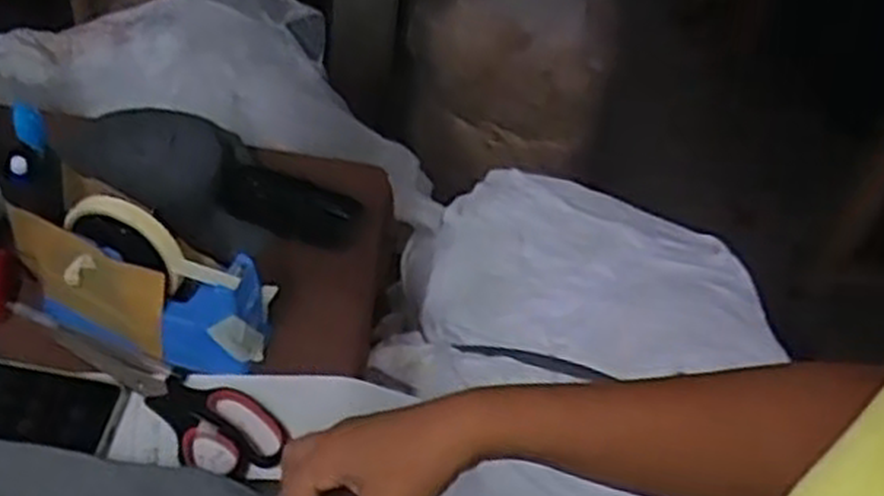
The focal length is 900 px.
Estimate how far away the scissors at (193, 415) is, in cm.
60.2
